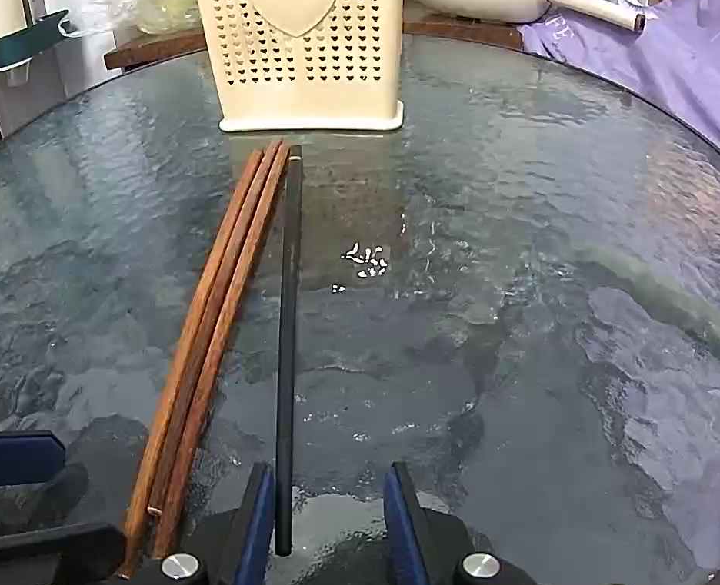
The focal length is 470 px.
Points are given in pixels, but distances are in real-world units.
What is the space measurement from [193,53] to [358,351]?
0.634 m

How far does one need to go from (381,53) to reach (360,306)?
19.4 centimetres

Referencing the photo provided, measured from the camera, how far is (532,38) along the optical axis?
743 mm

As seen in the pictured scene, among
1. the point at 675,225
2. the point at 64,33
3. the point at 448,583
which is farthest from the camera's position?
the point at 64,33

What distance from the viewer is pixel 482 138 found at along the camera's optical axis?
32.1cm

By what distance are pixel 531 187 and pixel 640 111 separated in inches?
11.40

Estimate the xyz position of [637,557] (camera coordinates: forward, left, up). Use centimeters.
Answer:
(10.8, -8.6, -7.6)

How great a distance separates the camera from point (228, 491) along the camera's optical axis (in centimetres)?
12.8

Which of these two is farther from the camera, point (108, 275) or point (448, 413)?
point (108, 275)

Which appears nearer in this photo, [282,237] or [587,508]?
[587,508]

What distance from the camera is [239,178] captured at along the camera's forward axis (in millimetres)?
258

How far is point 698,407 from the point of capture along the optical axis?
5.82 inches

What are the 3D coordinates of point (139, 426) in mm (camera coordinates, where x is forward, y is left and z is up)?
(145, 75, -44)

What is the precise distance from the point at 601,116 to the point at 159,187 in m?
0.388

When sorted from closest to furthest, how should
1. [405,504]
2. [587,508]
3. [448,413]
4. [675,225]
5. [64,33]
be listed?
[405,504], [587,508], [448,413], [675,225], [64,33]

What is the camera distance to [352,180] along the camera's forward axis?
269mm

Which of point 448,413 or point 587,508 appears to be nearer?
point 587,508

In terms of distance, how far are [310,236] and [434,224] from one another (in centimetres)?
6.1

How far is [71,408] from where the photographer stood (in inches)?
5.88

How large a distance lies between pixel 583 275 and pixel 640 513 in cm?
11.6

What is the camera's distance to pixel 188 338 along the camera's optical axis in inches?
6.54

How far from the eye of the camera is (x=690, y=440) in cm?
13.7

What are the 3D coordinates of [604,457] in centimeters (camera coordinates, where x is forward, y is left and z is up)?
(13.5, -8.2, -5.2)
